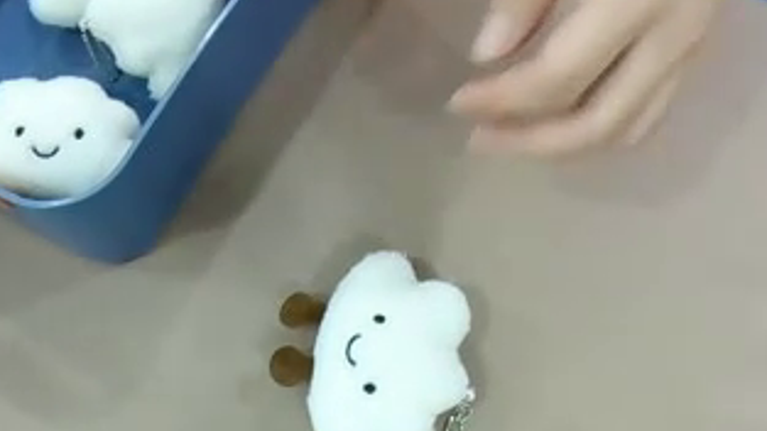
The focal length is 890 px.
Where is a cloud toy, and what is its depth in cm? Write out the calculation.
Position in the image: (385, 358)
Opposite edges: (308, 400), (471, 311)
Size in the image = √((471 - 308)² + (400 - 311)²) = 186 px
Real size ≈ 8.6 cm
Distance = focal length × real size / size in the image = 890 × 8.6 / 186 = 41.2 cm
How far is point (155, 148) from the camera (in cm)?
39.6
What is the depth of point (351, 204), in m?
0.461
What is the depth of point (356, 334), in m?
0.400
